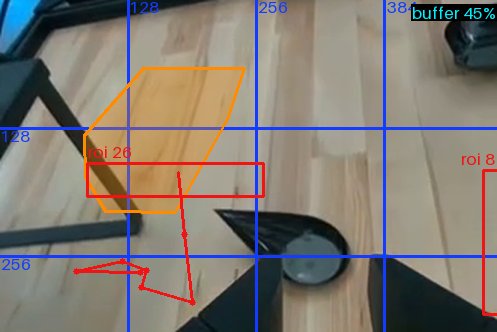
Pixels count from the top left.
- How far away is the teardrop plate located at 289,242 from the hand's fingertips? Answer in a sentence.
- It measures 21.6 cm.
